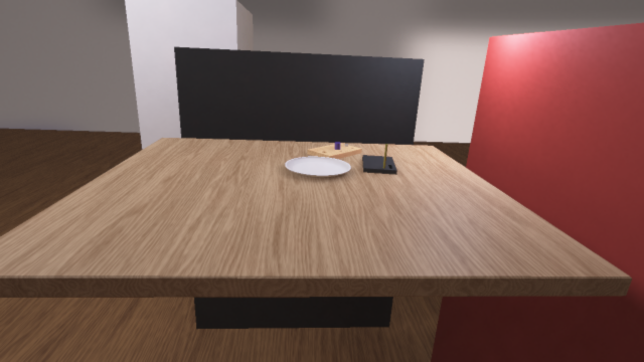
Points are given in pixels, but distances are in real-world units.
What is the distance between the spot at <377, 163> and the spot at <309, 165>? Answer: ~168 millimeters
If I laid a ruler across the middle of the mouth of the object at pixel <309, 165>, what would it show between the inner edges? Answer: ~147 millimeters
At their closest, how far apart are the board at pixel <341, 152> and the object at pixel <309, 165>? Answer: ~12 millimeters
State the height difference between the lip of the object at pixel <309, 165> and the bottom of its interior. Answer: ~9 millimeters
